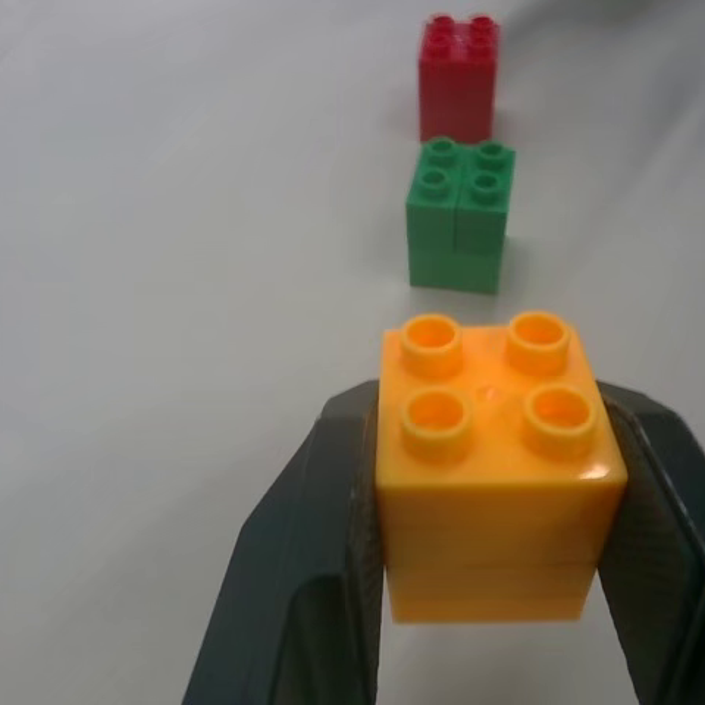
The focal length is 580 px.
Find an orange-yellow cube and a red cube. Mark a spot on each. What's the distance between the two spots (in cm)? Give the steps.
Orange-yellow cube: pixel (497, 461), depth ≈ 7.2 cm
Red cube: pixel (457, 77), depth ≈ 22.2 cm
Offset in the image plane ≈ 12.0 cm
Depth offset = 22.2 - 7.2 = 15.0 cm
Distance = sqrt(offset in the image plane^2 + depth offset^2) = sqrt(12.0^2 + 15.0^2) = 19.2 cm
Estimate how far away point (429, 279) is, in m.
0.200
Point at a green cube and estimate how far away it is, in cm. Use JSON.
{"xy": [460, 215], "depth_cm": 17.6}
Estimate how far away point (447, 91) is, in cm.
22.7
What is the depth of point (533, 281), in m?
0.202
